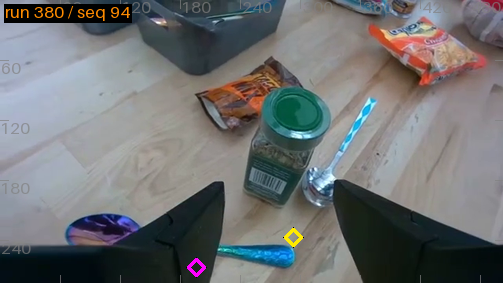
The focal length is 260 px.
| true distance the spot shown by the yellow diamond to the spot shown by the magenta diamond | 16.9 cm |
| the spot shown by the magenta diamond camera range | 7.2 cm |
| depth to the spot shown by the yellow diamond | 22.6 cm |
